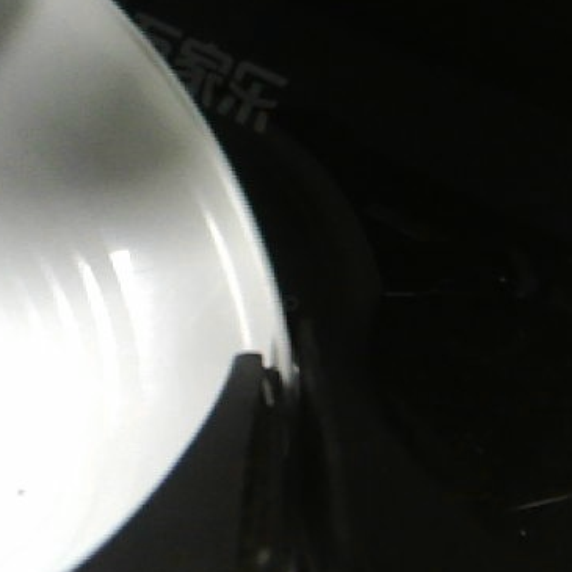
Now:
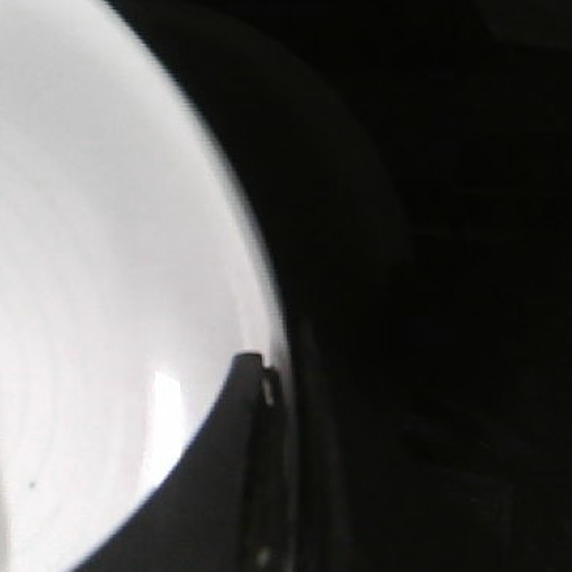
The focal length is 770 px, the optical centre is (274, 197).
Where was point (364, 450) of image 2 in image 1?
on the gripper
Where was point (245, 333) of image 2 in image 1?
moved
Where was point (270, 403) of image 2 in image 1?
on the gripper
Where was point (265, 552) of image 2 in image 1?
on the gripper
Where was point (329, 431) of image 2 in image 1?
on the gripper
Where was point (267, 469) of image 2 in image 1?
on the gripper
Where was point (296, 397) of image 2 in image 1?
on the gripper
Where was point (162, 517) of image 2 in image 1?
on the gripper
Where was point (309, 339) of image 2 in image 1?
on the gripper
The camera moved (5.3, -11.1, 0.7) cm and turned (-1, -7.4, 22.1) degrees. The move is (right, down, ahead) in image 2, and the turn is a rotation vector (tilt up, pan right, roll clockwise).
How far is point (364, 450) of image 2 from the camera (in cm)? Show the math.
Same point in image 1: it moves with the camera, so can't triangulate
Depth ≈ 7.5 cm
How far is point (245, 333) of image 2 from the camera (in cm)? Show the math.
Same point in image 1: it moved, so can't triangulate
Depth ≈ 11.8 cm
